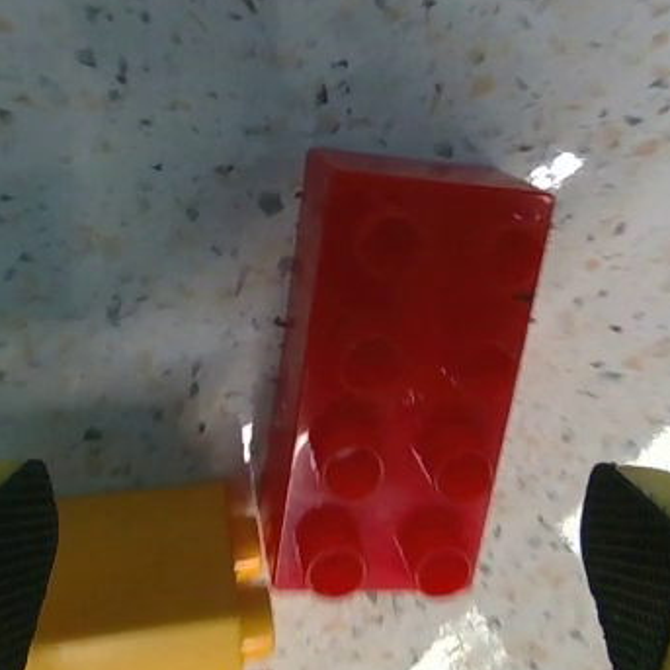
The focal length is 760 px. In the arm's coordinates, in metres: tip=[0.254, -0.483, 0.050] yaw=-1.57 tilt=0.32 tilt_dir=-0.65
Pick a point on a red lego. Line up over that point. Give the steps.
Red lego: at (418, 254)
Where the gripper would land: (299, 447)
Gap right in the image ≈ 0.015 m
Gap up in the image ≈ 0.028 m
Image right, in the arm's axes = (cos(yaw), sin(yaw)) = (cos(-1.57), sin(-1.57)) = (0.001, -1.000)
Image up, in the arm's axes = (-sin(yaw), cos(yaw)) = (1.000, 0.001)
Move = gap right × image right + gap up × image up = 0.015 × (0.001, -1.000) + 0.028 × (1.000, 0.001) = (0.028, -0.015) m
Target = tip + move = (0.254, -0.483) + (0.028, -0.015) = (0.282, -0.498) m
Distance to move = √(0.028² + (-0.015)²) = 0.032 m
Lined up before the move (within 0.02 m)? 0.032 ≥ 0.02, so no
